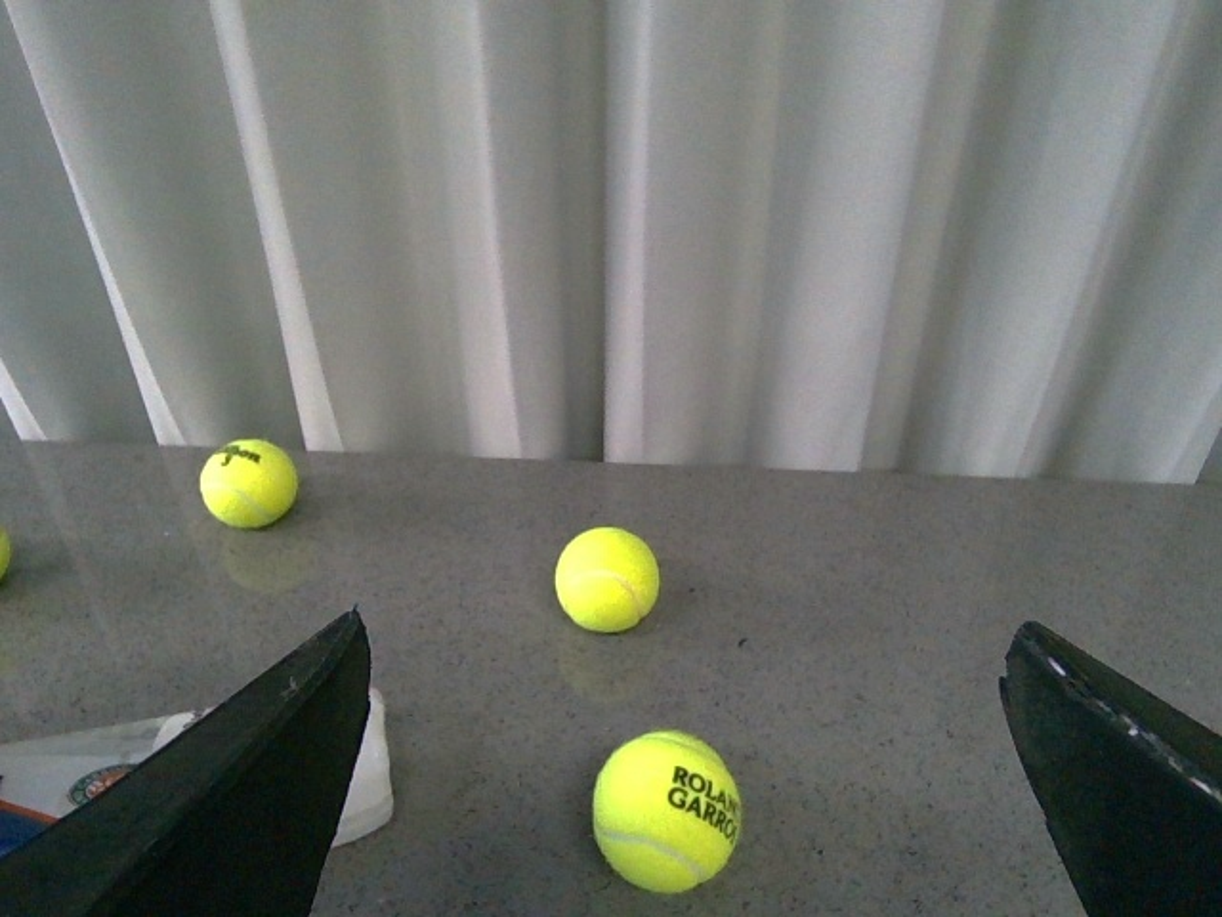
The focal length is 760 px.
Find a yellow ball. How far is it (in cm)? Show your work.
Location: (669, 810)
Edge pixels: (594, 812), (741, 812)
Apparent span = 741 − 594 = 147 px
Actual span ≈ 6.4 cm
Depth = focal length × actual span ÷ apparent span = 760 × 6.4 ÷ 147 = 33.1 cm
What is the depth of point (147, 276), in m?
0.623
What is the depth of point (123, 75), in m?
0.550
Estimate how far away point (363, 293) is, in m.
0.640
